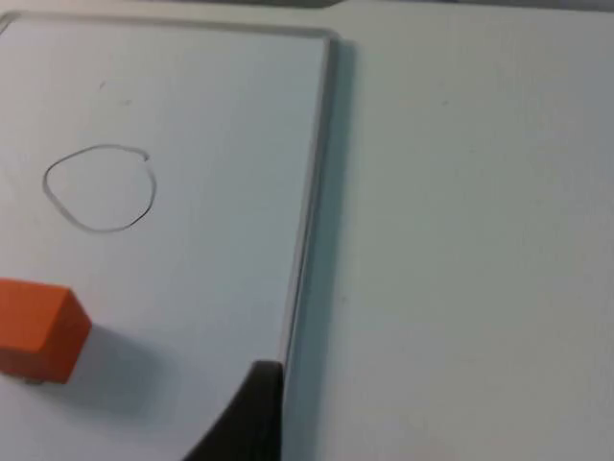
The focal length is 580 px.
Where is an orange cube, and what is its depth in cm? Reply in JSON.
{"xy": [45, 326], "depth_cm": 36.4}
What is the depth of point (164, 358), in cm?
40.8
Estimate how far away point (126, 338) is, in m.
0.418
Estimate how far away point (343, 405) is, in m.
0.391
